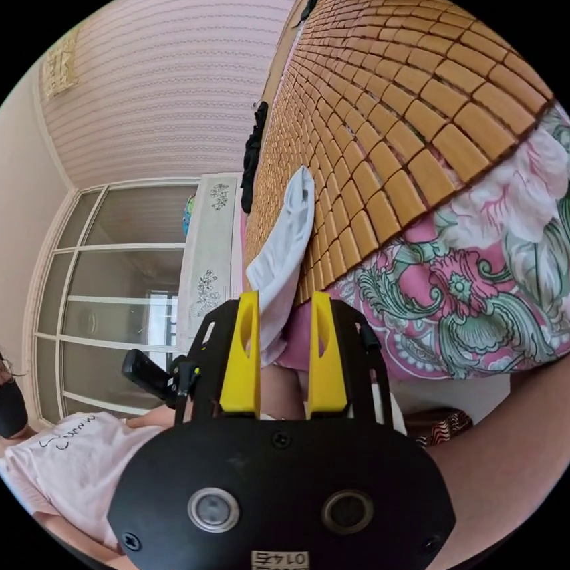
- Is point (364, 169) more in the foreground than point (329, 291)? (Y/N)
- Y
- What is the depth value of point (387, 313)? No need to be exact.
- 0.14 meters
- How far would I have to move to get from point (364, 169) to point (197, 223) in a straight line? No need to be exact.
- 1.77 meters
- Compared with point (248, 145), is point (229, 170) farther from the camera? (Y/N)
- Y
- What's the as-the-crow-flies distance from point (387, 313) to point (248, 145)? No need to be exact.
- 1.31 meters
